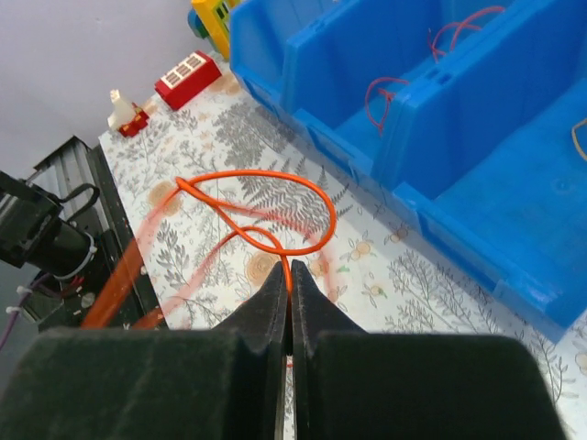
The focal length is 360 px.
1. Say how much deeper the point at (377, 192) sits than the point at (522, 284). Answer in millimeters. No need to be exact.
98 mm
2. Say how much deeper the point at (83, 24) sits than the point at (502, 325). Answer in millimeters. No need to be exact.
335 mm
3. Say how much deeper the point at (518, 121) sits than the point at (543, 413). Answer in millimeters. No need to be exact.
286 mm
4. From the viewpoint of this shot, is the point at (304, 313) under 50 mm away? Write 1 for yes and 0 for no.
0
